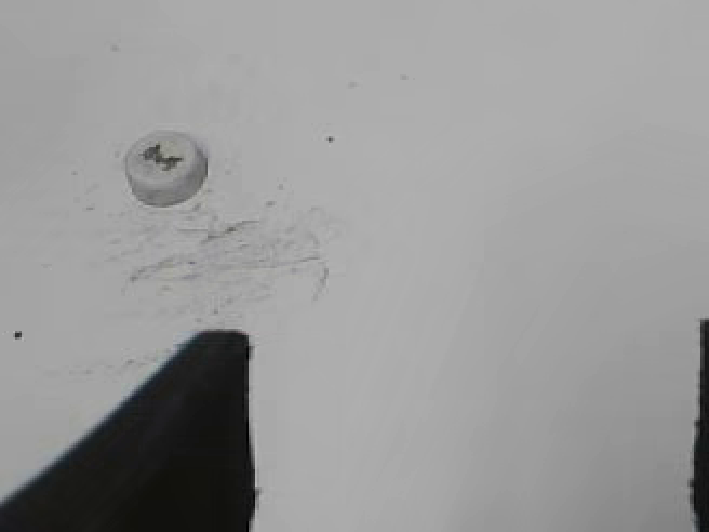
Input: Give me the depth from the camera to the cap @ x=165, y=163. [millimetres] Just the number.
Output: 432
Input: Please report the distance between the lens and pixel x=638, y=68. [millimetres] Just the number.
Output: 450
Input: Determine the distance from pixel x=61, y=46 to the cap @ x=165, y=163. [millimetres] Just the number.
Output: 96
